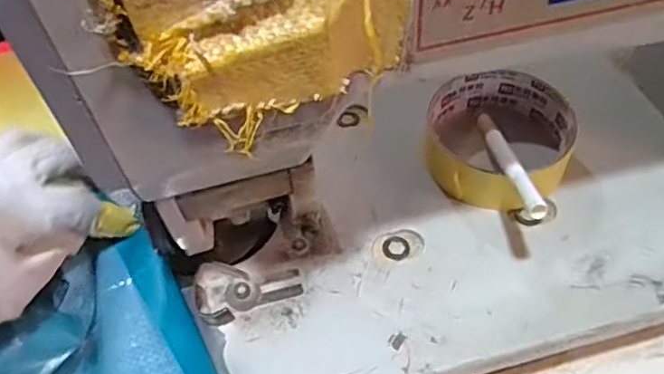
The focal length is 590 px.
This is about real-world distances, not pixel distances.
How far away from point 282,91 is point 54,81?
0.069m

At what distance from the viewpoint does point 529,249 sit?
309 millimetres

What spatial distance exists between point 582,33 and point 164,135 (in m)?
0.155

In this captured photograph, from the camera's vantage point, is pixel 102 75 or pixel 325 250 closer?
pixel 102 75

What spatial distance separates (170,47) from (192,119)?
24mm

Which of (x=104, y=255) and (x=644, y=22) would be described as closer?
(x=644, y=22)

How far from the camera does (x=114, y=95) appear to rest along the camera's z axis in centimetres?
18.7

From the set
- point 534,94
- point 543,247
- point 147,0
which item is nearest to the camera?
point 147,0

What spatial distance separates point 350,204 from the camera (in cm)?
33.3

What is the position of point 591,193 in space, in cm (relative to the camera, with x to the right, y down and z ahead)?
(14.3, 0.3, 32.7)

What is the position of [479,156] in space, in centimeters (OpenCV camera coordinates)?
(8.7, -1.8, 34.8)

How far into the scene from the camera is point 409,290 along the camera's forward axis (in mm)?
300

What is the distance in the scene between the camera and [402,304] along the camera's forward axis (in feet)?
0.968

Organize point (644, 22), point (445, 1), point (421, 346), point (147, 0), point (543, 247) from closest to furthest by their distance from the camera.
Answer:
point (147, 0)
point (445, 1)
point (644, 22)
point (421, 346)
point (543, 247)

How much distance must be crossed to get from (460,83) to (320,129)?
0.157 meters

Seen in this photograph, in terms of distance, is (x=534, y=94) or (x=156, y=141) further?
(x=534, y=94)

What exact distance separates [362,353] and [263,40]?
168mm

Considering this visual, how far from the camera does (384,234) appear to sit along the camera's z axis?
12.64 inches

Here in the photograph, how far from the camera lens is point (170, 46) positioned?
0.552 ft

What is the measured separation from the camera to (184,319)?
28.9 cm

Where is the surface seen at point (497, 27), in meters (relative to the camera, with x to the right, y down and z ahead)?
(0.057, -0.055, 0.203)

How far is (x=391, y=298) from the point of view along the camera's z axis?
0.977 ft

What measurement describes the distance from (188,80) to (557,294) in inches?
8.37
